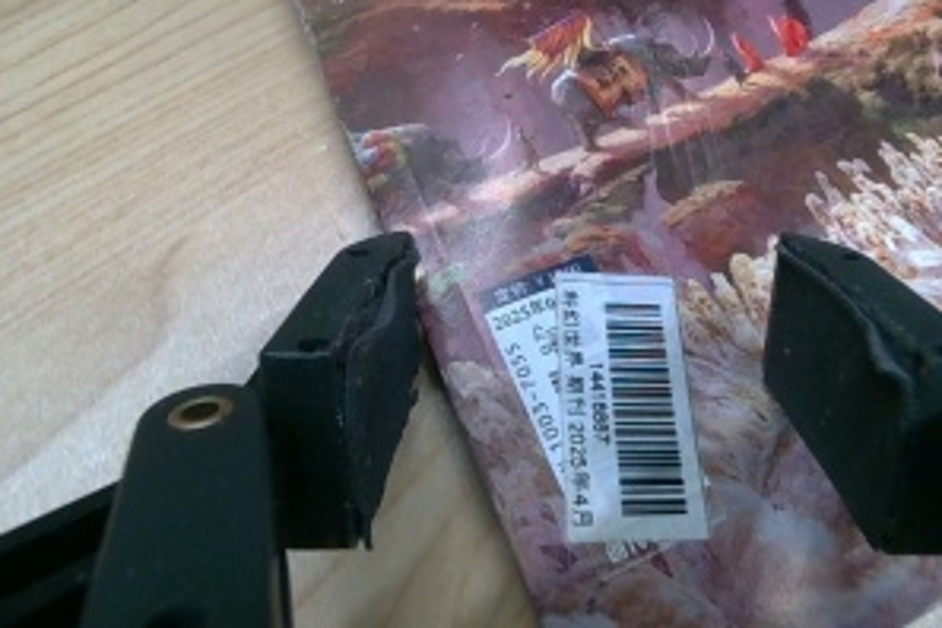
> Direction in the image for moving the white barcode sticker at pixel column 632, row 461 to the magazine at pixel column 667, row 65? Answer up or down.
up
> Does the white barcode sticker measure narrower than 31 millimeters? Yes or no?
Yes.
